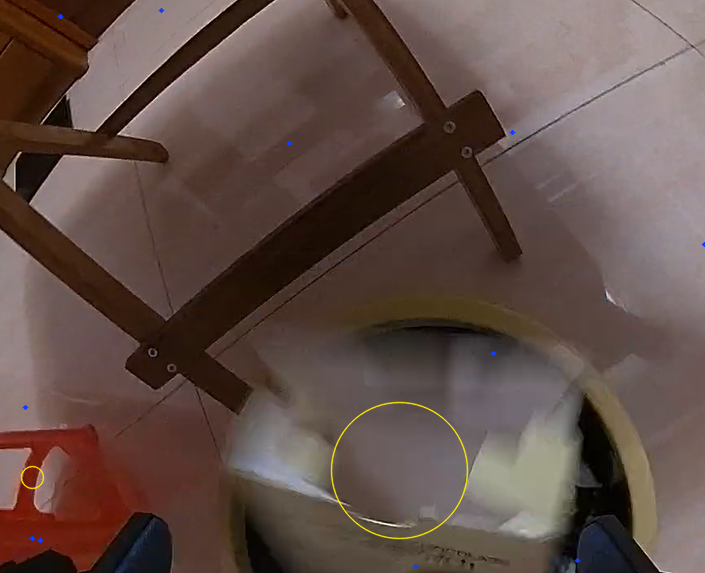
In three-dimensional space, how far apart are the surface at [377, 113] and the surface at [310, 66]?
Approximately 19.3 cm
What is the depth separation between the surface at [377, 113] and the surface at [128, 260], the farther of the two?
Approximately 15.2 cm
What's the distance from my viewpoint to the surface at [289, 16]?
Approximately 88.3 cm
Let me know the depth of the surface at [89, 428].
Approximately 78.5 cm
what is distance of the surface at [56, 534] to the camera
Approximately 50.4 cm
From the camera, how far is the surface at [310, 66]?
Approximately 80.1 cm
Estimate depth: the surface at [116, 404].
Approximately 76.3 cm
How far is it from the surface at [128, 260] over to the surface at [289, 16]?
Approximately 55.1 cm
